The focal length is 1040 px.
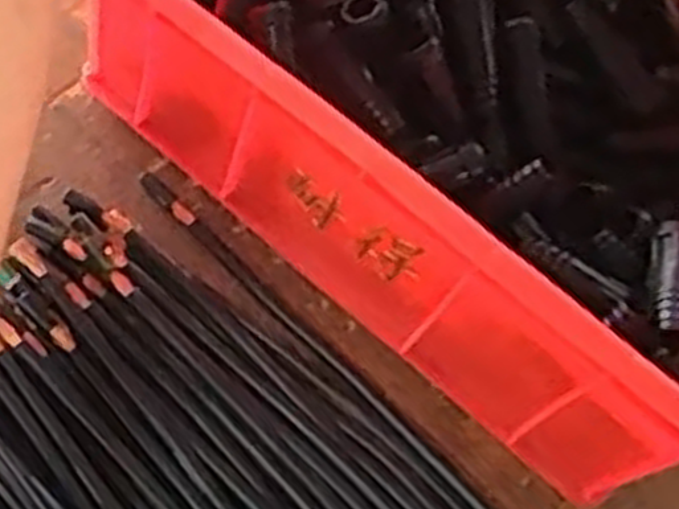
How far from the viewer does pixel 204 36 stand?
0.512 metres

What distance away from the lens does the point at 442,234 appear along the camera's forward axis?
19.75 inches

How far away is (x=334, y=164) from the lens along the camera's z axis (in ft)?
1.712

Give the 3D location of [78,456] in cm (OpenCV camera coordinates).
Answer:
(-13.6, 10.7, 53.4)

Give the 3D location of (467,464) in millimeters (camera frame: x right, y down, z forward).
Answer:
(65, 113, 600)

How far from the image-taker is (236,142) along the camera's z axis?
22.61 inches

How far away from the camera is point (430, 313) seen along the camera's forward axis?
57.4cm

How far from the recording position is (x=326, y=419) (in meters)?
0.584

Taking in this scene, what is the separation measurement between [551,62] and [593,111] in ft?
0.126

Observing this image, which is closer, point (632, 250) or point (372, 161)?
point (372, 161)

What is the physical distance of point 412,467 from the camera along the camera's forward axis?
58.8 cm

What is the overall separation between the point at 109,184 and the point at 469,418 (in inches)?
9.66

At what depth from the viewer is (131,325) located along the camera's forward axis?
0.570 meters

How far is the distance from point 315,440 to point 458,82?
219 mm

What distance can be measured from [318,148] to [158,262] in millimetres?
131

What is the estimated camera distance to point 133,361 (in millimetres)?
562

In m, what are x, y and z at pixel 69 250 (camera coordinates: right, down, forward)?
(-0.154, -0.002, 0.579)

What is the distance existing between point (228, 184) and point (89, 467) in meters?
0.185

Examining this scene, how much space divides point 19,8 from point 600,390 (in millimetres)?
328
